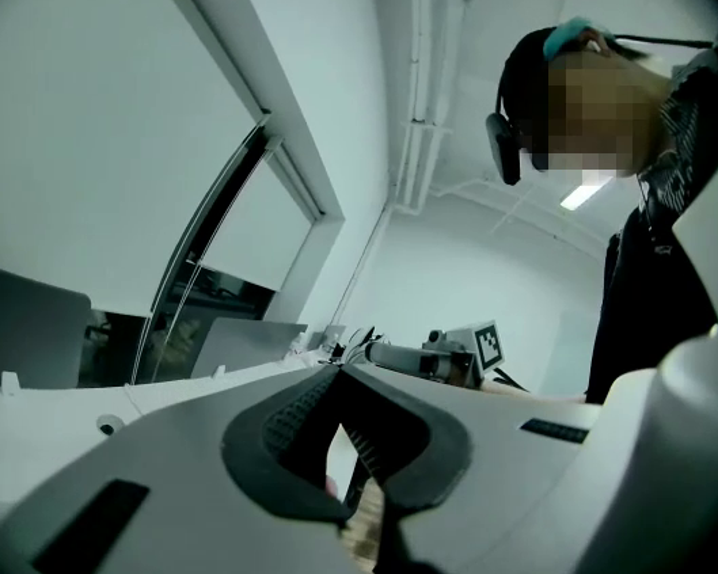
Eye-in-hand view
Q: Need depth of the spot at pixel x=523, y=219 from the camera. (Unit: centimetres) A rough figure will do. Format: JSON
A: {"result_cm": 217}
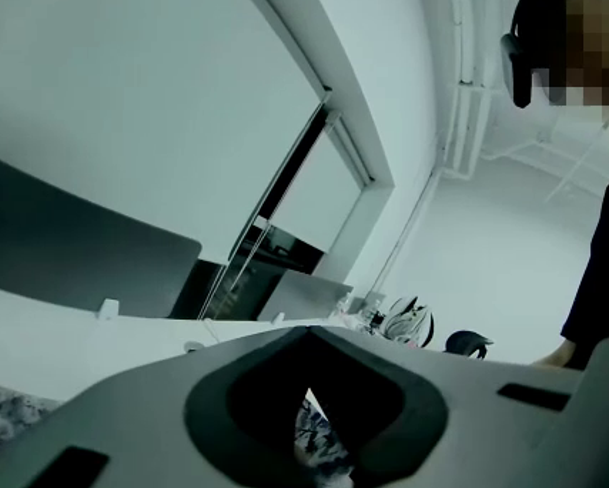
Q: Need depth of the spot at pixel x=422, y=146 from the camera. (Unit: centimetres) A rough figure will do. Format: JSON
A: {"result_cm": 154}
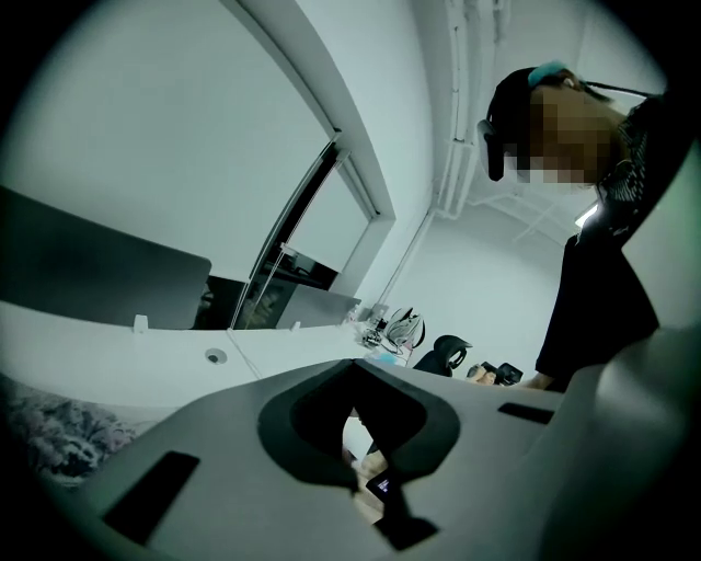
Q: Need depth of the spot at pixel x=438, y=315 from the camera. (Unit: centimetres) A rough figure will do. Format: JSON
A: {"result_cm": 201}
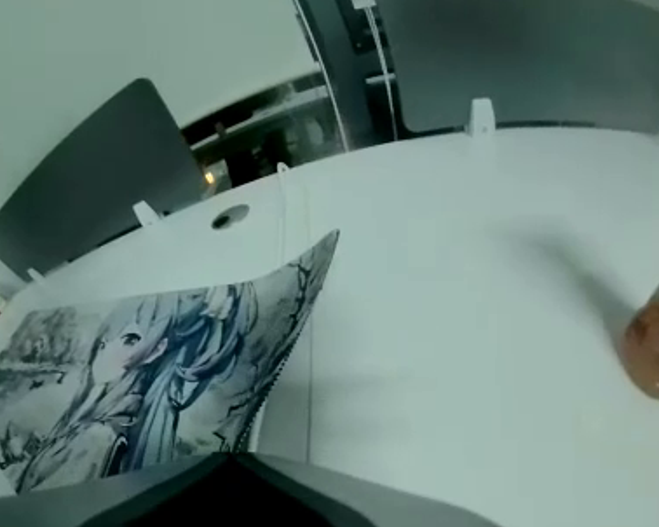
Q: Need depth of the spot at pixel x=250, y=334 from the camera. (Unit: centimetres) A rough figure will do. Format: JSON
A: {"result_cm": 21}
